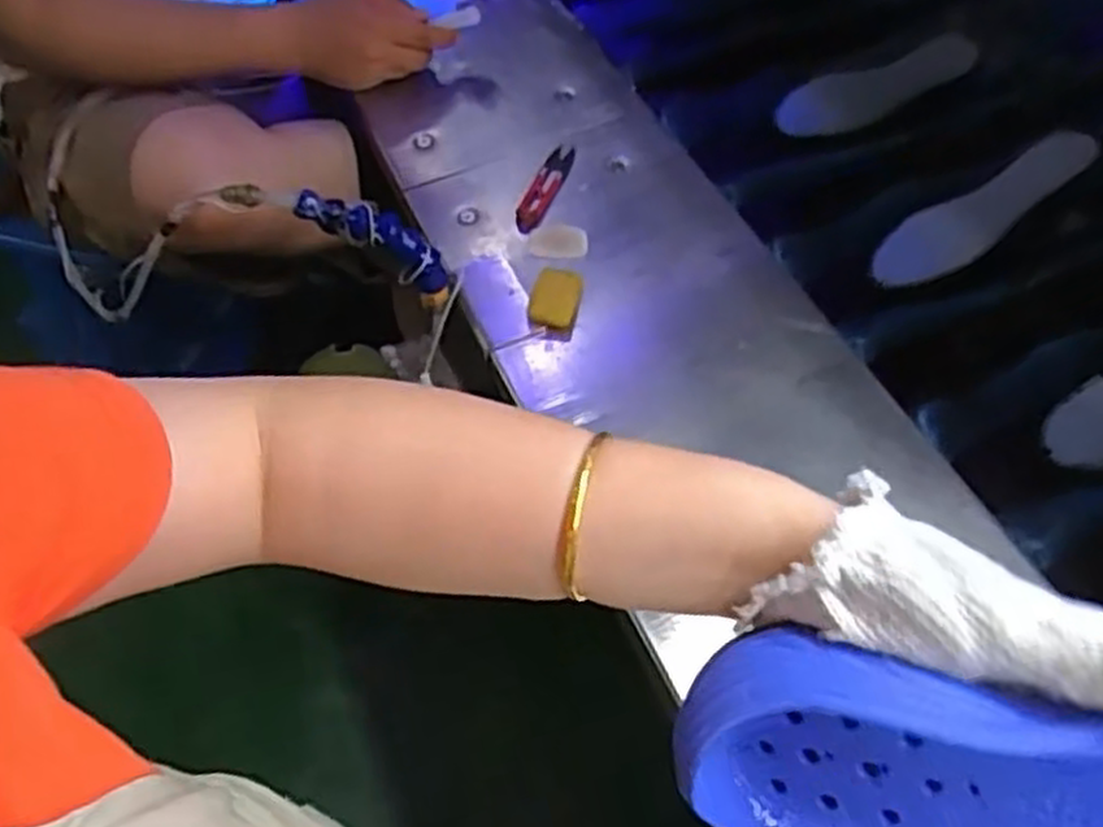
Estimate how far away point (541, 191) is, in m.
0.774
